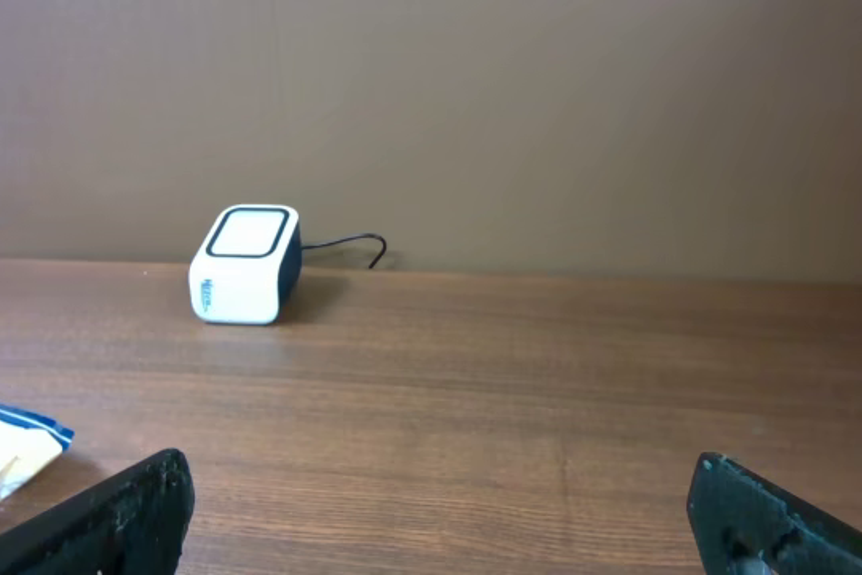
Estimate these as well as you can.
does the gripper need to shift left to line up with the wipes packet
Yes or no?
yes

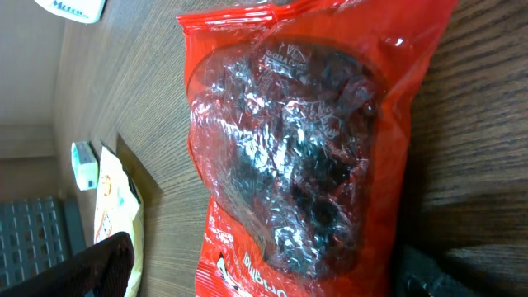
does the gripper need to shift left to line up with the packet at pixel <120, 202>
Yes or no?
yes

